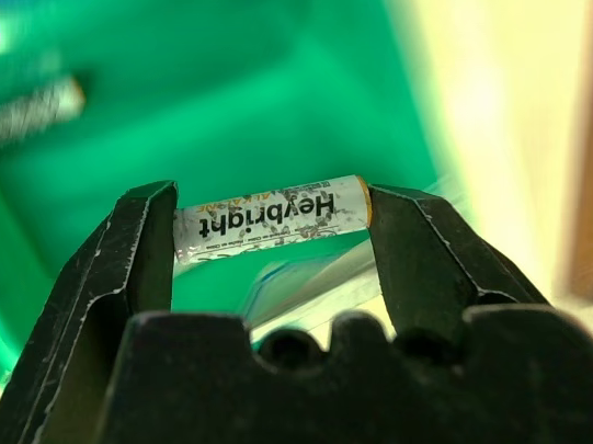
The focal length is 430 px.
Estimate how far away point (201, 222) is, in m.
0.109
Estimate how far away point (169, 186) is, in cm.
10.5
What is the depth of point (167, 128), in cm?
18.1
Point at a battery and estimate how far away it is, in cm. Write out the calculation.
Pixel: (328, 207)
Edges: (266, 192), (277, 245)
Size in the image = √((277 - 266)² + (245 - 192)²) = 54 px
True size ≈ 1.3 cm
Depth = focal length × true size / size in the image = 430 × 1.3 / 54 = 10.4 cm
